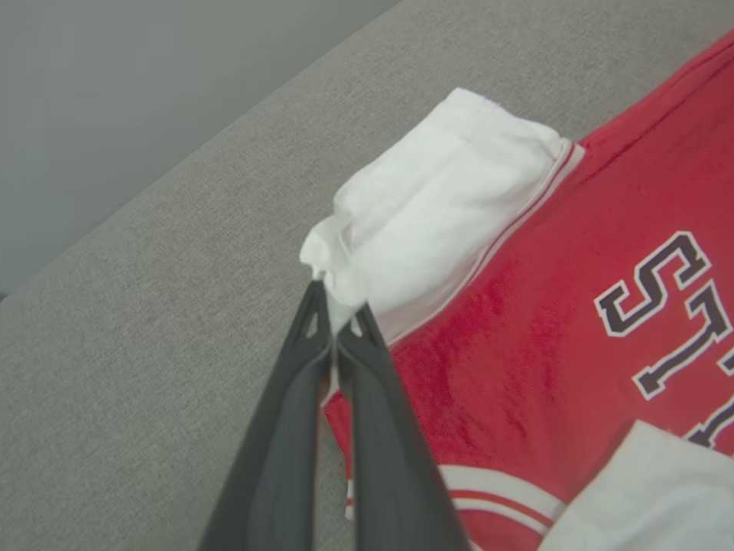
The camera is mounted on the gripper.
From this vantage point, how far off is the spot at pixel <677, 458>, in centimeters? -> It's about 17.5 cm away.
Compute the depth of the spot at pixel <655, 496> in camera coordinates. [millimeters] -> It's about 172 mm away.
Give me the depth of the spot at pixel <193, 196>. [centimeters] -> About 26.6 cm.
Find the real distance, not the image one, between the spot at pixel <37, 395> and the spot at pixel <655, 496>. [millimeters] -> approx 346 mm
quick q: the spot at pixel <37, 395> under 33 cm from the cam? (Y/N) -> Y
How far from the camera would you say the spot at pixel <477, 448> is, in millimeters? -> About 189 mm from the camera.
